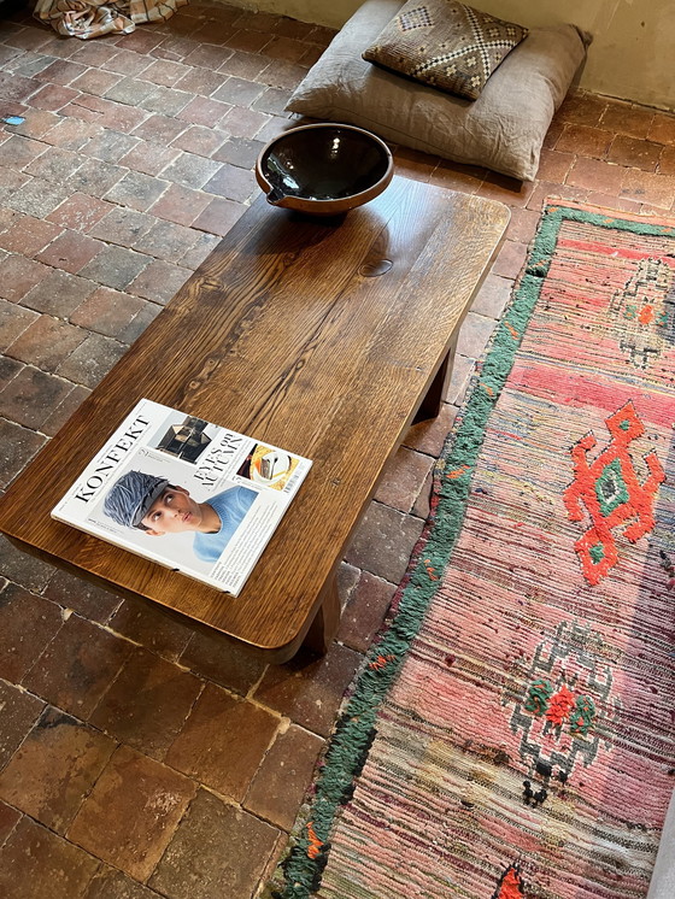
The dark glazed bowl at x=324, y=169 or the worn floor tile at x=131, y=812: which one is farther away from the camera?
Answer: That would be the dark glazed bowl.
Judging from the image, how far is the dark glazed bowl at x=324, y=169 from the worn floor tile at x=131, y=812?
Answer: Best guess: 1.11 m.
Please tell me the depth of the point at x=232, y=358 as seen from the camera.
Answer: Estimated at 1.55 m.
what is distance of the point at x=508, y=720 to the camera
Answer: Its depth is about 1.59 m.
